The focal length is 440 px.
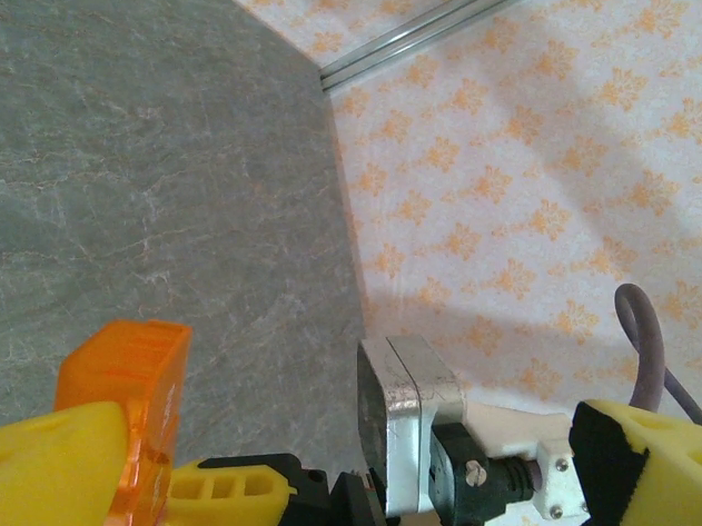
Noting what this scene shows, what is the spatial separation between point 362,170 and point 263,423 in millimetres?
460

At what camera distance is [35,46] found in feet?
1.068

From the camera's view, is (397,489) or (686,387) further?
(686,387)

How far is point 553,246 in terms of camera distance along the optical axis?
0.602m

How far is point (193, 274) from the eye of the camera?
0.406 m

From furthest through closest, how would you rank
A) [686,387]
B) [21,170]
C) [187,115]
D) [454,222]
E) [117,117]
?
1. [454,222]
2. [686,387]
3. [187,115]
4. [117,117]
5. [21,170]

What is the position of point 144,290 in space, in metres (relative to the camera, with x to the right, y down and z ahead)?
(-0.171, 0.023, 0.358)

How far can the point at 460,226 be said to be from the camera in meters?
0.667

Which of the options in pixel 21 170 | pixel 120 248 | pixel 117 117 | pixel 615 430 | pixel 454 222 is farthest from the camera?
pixel 454 222

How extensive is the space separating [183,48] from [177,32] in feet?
0.056

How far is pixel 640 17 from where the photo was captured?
560 mm

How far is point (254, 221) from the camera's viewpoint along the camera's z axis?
50.0cm

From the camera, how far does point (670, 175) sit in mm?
540

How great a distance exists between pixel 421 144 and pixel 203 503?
2.099 feet

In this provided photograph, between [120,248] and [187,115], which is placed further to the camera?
[187,115]

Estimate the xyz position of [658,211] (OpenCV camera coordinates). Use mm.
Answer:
(383, -64, 544)

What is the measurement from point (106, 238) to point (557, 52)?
2.015 ft

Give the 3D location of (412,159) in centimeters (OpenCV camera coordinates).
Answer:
(9.9, -16.7, 70.8)

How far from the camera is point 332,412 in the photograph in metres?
0.546

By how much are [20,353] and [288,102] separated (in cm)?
47.0

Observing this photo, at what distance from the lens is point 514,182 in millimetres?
630

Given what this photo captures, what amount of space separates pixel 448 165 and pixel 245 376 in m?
0.442

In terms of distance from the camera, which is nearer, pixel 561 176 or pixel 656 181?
pixel 656 181
